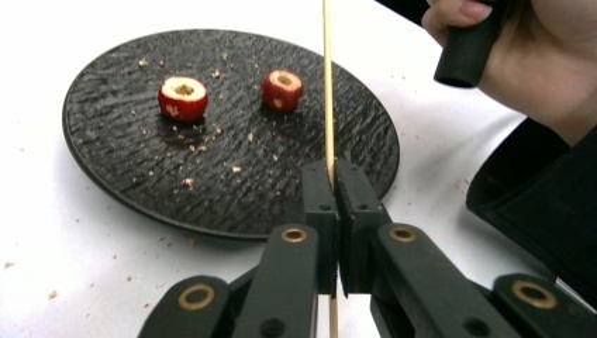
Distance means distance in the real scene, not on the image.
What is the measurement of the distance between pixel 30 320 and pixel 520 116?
443 millimetres

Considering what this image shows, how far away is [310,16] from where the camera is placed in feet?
1.347

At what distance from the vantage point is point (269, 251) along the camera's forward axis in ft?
0.217

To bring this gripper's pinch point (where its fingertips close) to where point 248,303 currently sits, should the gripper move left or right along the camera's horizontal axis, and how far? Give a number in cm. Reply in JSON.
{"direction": "left", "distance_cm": 1.9}

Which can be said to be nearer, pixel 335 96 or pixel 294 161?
pixel 294 161

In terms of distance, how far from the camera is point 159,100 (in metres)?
0.185

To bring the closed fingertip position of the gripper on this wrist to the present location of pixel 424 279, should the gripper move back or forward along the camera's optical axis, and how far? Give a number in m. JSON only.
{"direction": "back", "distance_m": 0.057}

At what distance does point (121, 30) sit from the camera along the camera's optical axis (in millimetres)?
269

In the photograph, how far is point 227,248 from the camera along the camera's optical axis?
153 millimetres

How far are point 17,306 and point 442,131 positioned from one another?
1.005 feet

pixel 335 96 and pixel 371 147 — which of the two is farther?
pixel 335 96

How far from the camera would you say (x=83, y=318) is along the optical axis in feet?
0.388

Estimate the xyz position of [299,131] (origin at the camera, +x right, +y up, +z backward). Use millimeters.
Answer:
(1, 26, -216)

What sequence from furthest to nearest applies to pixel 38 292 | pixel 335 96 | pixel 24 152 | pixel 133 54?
pixel 335 96, pixel 133 54, pixel 24 152, pixel 38 292

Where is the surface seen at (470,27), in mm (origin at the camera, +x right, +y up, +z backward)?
(90, 73, -156)

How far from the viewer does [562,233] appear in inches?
6.49

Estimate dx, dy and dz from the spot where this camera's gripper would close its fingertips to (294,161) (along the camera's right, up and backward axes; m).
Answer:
(-0.012, 0.011, -0.081)

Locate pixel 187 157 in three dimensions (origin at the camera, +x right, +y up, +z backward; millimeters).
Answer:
(-62, 7, -173)

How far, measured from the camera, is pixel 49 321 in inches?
4.55

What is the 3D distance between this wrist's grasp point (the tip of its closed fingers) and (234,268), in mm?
68

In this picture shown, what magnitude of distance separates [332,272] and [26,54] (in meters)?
0.270

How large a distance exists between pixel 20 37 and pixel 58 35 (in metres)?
0.023

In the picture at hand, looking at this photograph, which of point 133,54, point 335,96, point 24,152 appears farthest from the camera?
point 335,96

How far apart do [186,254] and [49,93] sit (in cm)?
15.0

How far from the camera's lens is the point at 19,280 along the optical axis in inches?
4.81
